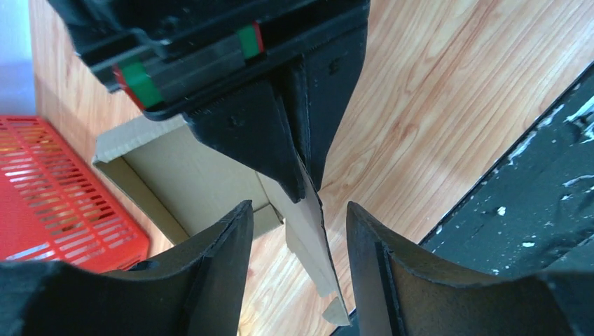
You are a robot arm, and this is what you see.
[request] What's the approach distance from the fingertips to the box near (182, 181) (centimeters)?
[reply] The box near (182, 181) is 4.7 cm ahead.
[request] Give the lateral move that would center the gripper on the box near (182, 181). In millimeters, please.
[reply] It comes to 83 mm left.
